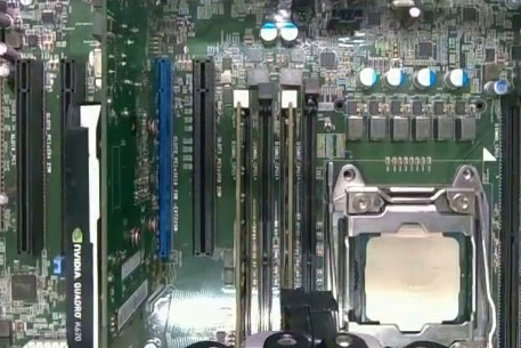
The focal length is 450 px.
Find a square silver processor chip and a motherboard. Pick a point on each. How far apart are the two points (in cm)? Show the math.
Square silver processor chip: at (412, 272), depth ~ 20.6 cm
Motherboard: at (161, 150), depth ~ 20.4 cm
Offset across the image ~ 12.7 cm
Depth offset = 20.6 - 20.4 = 0.2 cm
Distance = sqrt(offset across the image**2 + depth offset**2) = sqrt(12.7**2 + 0.2**2) = 12.7 cm
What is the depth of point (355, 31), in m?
0.213
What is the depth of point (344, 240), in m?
0.210
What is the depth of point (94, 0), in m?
0.213
